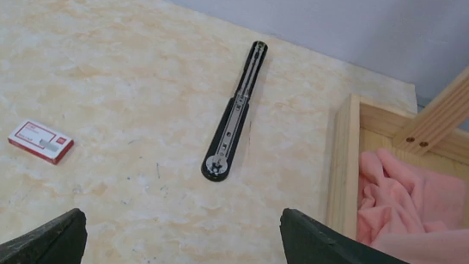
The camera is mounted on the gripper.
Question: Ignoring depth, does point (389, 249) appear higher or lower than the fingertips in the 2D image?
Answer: lower

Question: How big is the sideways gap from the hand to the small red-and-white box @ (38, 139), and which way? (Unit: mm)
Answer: 190 millimetres to the left

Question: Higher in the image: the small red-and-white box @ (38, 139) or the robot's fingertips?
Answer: the small red-and-white box @ (38, 139)

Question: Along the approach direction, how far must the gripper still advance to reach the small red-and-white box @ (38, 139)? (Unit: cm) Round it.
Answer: 22 centimetres

